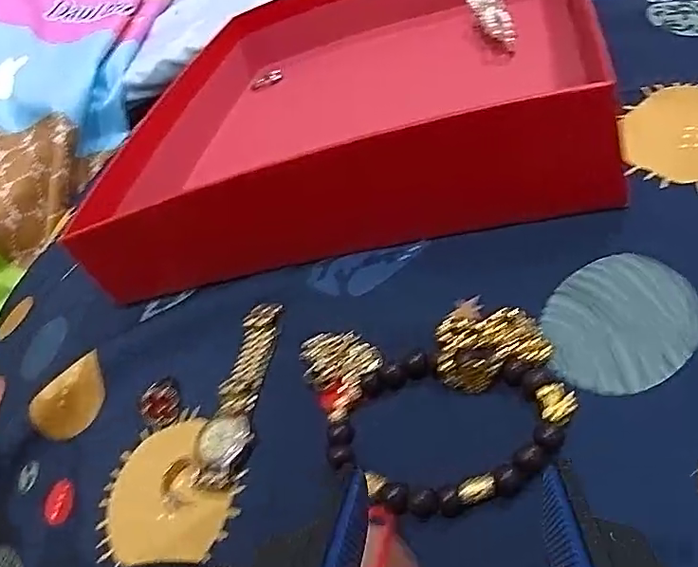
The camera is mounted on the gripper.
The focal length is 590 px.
what is distance of the surface at (532,322) to the camera
Give it in m. Return JSON.
=> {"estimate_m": 0.174}
depth of the surface at (440,162)
Give it in m. Return JSON.
=> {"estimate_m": 0.188}
The surface at (455,313) to the surface at (532,322), how far (m)? Return JSON.
=> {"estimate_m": 0.027}
distance from camera to the surface at (455,313) (m)? Return JSON.
=> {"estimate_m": 0.190}
Depth estimate for the surface at (294,181), please. Give it in m. Return JSON.
=> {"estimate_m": 0.206}
what is distance of the surface at (206,200) to the camera
Give it in m. Return JSON.
=> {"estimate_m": 0.220}
Tell which is farther away: the surface at (442,287) or the surface at (477,458). Return JSON.
=> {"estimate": "surface at (442,287)"}
How far is the surface at (477,458) located from the surface at (440,162) (m)? Return JSON.
=> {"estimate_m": 0.094}
